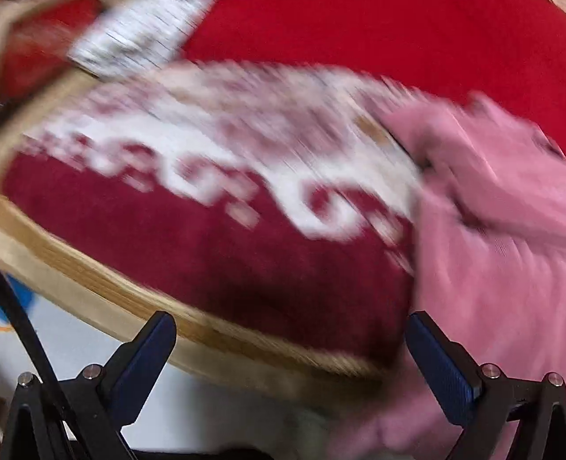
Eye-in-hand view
[INFO] sensor-to-pixel column 165, row 217 distance: 185mm
[INFO] the jacket at column 511, row 249 z distance from camera: 151mm
[INFO] pixel column 141, row 133 camera distance: 245mm
[INFO] farthest of pixel column 104, row 114 and pixel column 251, row 355: pixel column 104, row 114
[INFO] far object pixel column 266, row 144 vs pixel column 423, row 206: pixel column 266, row 144
